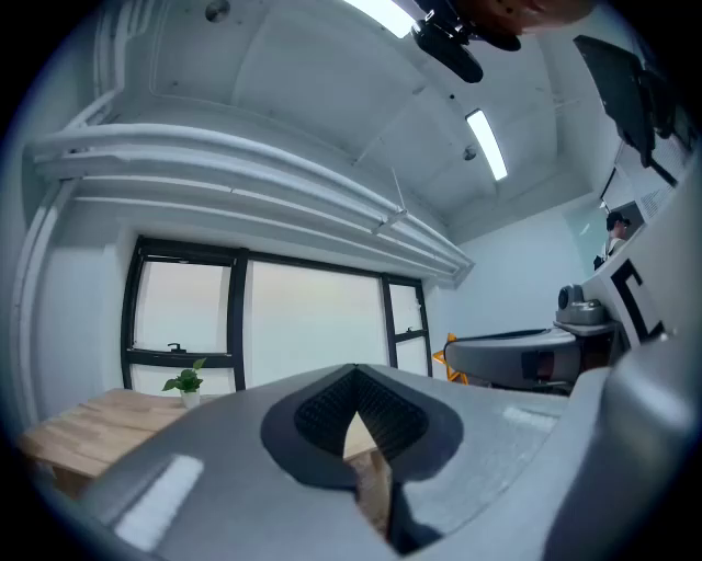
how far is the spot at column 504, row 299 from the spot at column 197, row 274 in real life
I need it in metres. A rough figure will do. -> 4.1 meters
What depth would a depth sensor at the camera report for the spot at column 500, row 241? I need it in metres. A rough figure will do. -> 2.4 meters
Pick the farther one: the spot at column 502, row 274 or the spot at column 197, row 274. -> The spot at column 502, row 274
